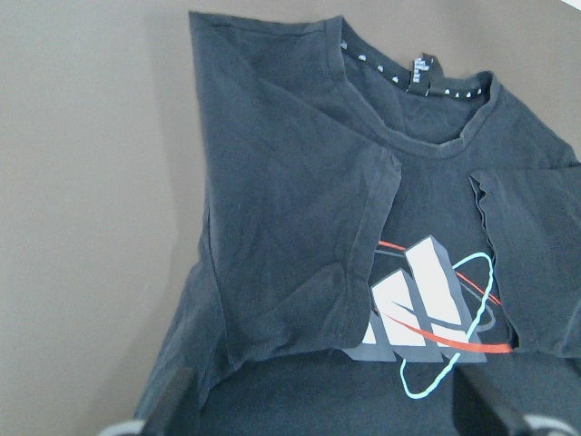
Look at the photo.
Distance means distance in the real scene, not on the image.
Prompt: Straight-line distance, point column 190, row 68 to point column 282, row 321?
Response: 21.7 cm

Prompt: How far does point column 300, row 151 lie from the point of view of this shot?
Response: 35.3 cm

Prompt: From where this photo was taken, how far away is point column 282, row 321?
Response: 29.5 cm

Prompt: If I drew a straight line from point column 300, row 382 to point column 34, row 264, how long would it be?
Response: 19.0 cm

